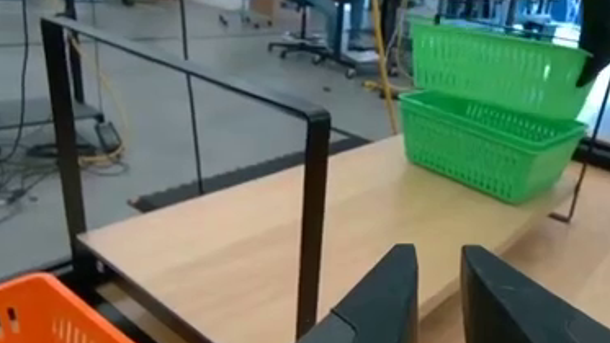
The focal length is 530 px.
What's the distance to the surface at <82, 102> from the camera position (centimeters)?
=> 304 cm
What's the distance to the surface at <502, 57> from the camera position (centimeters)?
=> 48 cm
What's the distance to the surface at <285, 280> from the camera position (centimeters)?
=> 33 cm
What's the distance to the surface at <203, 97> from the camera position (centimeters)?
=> 384 cm
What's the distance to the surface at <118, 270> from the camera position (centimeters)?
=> 33 cm
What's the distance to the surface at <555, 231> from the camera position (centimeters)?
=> 50 cm
